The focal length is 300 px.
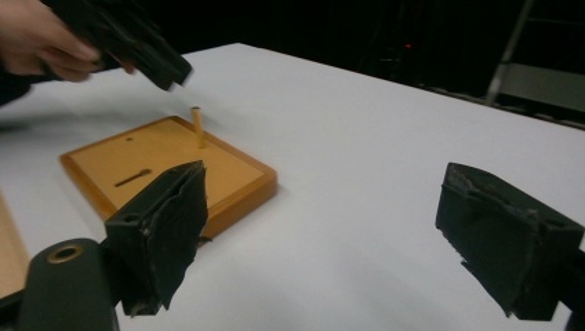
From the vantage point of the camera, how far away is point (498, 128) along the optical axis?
14.42 inches

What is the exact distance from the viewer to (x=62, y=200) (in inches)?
10.05

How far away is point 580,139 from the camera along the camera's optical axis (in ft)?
1.14

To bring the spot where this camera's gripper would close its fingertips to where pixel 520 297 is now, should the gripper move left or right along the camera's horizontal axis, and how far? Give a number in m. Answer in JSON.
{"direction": "right", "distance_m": 0.042}

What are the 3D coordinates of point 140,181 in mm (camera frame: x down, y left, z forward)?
(14, 128, 252)

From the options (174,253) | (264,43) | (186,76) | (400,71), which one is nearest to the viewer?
(174,253)

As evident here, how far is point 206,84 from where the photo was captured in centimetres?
49.0

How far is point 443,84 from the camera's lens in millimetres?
1634

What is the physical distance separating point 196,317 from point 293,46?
64.20 inches

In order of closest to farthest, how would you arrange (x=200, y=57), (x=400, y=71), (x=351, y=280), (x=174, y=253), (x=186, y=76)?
(x=174, y=253)
(x=351, y=280)
(x=186, y=76)
(x=200, y=57)
(x=400, y=71)

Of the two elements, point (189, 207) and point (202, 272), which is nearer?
point (189, 207)

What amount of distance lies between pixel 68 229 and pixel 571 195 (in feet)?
1.38

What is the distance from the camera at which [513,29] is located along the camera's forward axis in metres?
1.37

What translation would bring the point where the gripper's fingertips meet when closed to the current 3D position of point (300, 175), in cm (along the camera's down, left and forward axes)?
(0.4, 0.1, 17.3)

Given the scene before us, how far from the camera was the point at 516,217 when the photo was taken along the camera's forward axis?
66 millimetres

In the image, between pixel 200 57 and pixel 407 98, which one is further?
pixel 200 57

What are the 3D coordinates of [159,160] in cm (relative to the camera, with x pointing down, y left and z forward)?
(-0.4, 12.3, 27.7)

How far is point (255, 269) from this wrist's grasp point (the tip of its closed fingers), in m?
0.11

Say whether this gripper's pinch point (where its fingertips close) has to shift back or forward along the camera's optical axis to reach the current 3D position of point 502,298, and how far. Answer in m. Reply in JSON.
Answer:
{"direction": "back", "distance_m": 0.041}

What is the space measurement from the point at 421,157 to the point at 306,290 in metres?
0.20

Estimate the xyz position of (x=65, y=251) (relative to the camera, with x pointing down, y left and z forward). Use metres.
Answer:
(0.018, 0.047, 0.062)

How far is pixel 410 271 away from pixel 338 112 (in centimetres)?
25.1

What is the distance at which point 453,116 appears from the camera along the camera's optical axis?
1.297 feet

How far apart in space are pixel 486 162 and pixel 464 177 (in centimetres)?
27.2

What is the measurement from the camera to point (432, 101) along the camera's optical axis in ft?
1.44

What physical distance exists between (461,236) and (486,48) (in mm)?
1747

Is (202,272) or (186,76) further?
(186,76)
